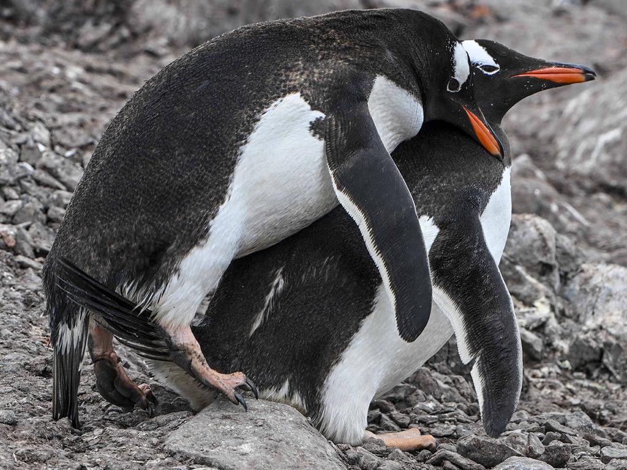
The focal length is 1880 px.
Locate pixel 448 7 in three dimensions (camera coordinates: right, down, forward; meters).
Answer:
(1.26, -2.12, 17.47)

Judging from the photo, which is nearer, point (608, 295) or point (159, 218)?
point (159, 218)

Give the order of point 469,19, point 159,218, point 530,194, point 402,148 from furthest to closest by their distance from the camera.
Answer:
point 469,19 → point 530,194 → point 402,148 → point 159,218

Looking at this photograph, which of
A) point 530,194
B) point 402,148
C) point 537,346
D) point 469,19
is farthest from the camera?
point 469,19

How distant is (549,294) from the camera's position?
8.48 meters

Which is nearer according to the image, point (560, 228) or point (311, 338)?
point (311, 338)

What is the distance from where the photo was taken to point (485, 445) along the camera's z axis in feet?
17.6

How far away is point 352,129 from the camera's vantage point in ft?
16.7

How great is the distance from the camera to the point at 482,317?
545cm

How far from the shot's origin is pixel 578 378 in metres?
7.76

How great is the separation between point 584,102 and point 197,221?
9273 millimetres

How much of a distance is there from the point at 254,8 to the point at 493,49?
8671 mm

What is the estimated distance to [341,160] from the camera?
5.04 meters

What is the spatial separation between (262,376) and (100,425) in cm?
51

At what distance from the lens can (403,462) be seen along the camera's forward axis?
17.0 ft

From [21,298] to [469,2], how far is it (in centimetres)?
1189

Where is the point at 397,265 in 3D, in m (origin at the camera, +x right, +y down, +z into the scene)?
(0.22, 0.08, 4.93)

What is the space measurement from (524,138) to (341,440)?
8.83 m

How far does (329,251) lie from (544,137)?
28.1ft

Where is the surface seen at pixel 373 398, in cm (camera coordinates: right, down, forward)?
(19, 52, 602)

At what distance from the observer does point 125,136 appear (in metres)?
5.05

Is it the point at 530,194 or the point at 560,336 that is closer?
the point at 560,336

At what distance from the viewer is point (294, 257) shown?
18.0ft
